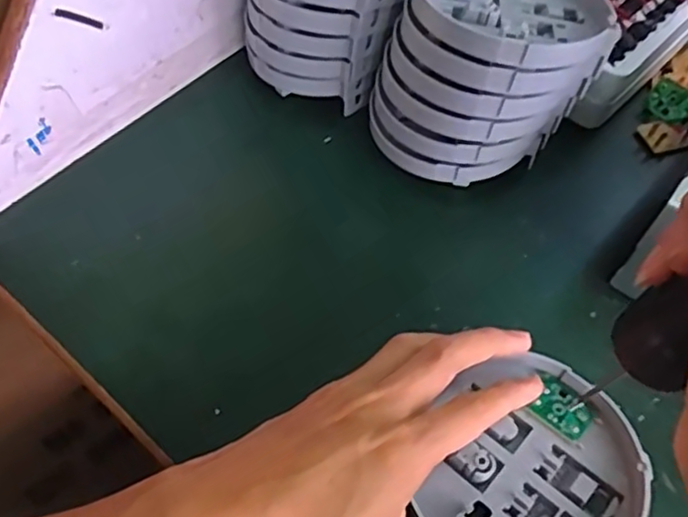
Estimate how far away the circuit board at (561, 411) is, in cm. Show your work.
Edges: (540, 375), (593, 414)
True size ≈ 3.1 cm
Size in pixels = √((593 − 540)² + (414 − 375)²) = 66 px
Focal length ≈ 640 px
Distance from the camera = focal length × true size ÷ size in pixels = 640 × 3.1 ÷ 66 = 30.1 cm
